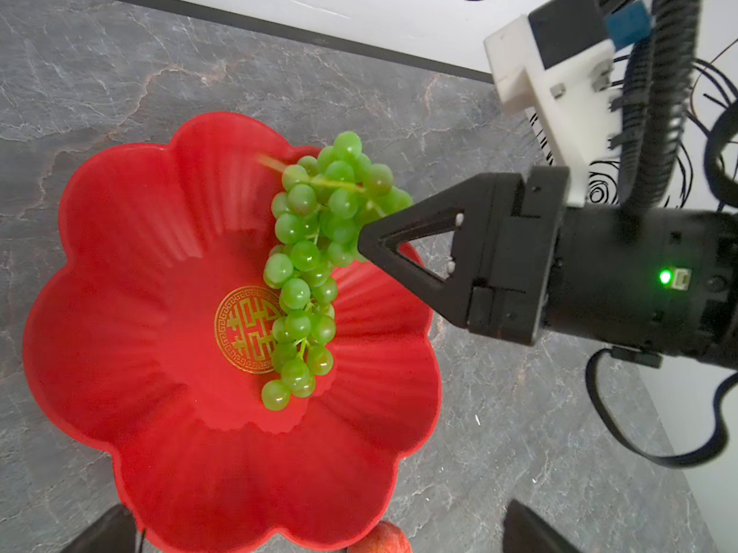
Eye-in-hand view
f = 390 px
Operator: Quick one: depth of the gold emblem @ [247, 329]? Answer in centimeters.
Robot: 26.5 centimeters
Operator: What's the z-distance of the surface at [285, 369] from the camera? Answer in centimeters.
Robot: 24.7 centimeters
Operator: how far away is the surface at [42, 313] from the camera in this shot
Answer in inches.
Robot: 6.3 inches
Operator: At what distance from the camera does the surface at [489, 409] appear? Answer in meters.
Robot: 0.386 meters
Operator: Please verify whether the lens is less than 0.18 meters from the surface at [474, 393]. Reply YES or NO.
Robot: NO
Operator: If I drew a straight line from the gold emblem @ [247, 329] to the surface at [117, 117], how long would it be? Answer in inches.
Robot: 6.6 inches
